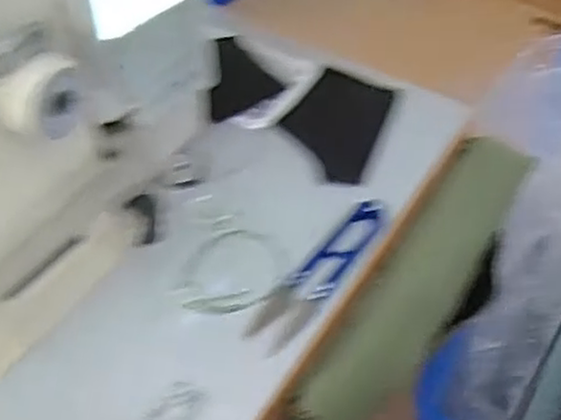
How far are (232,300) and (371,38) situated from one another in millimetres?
1698

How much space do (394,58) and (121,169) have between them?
165.0 centimetres

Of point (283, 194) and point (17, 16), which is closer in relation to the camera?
point (17, 16)

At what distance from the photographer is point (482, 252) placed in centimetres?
47.3

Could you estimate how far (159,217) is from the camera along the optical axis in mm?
454

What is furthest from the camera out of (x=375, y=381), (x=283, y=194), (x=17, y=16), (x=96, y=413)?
(x=283, y=194)

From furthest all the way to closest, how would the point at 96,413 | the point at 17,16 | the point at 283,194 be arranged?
the point at 283,194 > the point at 96,413 > the point at 17,16

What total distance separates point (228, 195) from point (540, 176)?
36.8 cm

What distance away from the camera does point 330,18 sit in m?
2.177

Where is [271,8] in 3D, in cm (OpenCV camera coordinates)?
(-2.6, -60.8, 216.4)

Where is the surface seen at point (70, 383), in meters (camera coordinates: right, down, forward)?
(-0.108, 0.090, 0.388)

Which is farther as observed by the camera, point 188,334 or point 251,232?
point 251,232

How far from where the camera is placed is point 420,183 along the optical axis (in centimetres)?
46.9

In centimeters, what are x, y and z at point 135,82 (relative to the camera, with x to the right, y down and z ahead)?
(-7.8, -6.9, 39.6)

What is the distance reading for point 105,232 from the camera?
44.4 cm

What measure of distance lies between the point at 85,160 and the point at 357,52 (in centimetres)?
175.5

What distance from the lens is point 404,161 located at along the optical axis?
1.582 feet

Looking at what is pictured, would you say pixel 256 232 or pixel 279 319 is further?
pixel 256 232

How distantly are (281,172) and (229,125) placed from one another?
5.7 cm

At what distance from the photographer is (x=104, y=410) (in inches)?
14.87

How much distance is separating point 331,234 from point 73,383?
167mm

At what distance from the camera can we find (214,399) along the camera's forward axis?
1.241ft

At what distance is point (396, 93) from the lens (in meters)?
0.533
